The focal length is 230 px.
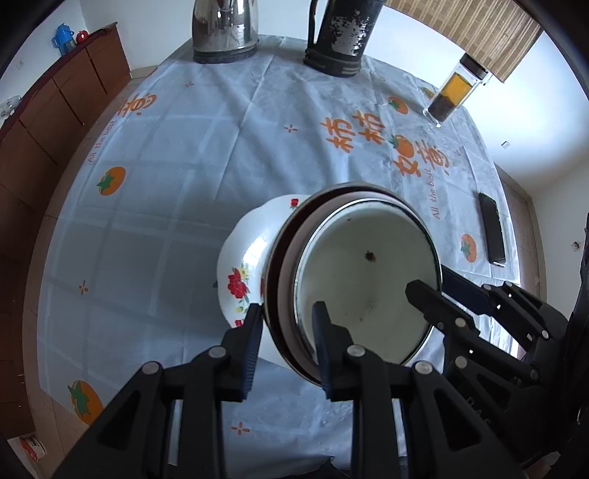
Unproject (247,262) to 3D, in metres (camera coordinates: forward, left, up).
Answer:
(0.223, 0.041, -0.011)

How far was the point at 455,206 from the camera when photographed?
32.9 cm

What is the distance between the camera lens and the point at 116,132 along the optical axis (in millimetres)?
279

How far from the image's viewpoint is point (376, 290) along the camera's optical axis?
15.9cm

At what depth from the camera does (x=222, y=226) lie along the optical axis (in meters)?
0.261

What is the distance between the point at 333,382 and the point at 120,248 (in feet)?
0.953

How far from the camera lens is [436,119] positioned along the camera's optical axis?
1.264 feet

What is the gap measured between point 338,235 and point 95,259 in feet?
1.005

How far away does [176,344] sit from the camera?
0.217 meters

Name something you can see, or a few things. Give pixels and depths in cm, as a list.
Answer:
- white enamel bowl (368, 273): 16.1 cm
- dark brown bowl (285, 295): 10.6 cm
- white floral bowl (247, 269): 22.2 cm

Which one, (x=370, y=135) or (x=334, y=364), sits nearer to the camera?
(x=334, y=364)

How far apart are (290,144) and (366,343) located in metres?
0.282

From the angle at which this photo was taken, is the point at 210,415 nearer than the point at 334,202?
Yes

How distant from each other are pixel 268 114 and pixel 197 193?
18.1 centimetres

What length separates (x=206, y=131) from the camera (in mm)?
297

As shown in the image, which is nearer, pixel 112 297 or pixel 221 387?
pixel 221 387

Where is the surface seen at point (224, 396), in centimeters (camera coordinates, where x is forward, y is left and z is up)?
(6.5, 2.3, -5.1)

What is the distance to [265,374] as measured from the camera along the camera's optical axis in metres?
0.222
